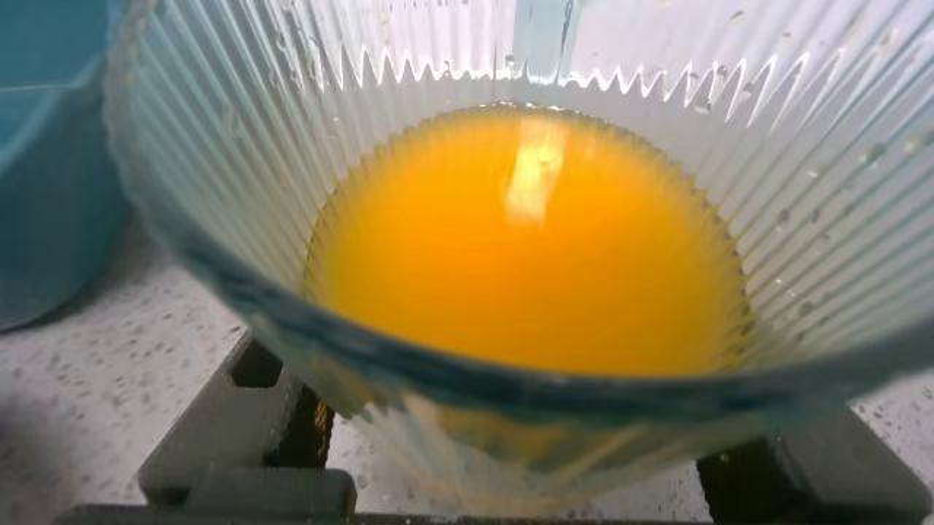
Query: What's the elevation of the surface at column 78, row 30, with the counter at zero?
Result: 0.041 m
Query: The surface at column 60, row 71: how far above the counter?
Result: 0.022 m
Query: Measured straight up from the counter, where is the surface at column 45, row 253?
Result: 0.040 m
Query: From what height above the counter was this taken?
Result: 0.174 m
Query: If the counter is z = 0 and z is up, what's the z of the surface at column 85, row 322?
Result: 0.000 m
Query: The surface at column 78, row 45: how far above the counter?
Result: 0.034 m
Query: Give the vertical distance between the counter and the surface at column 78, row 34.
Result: 0.039 m
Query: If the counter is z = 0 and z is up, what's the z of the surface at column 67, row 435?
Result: 0.000 m
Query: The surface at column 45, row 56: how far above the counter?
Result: 0.028 m
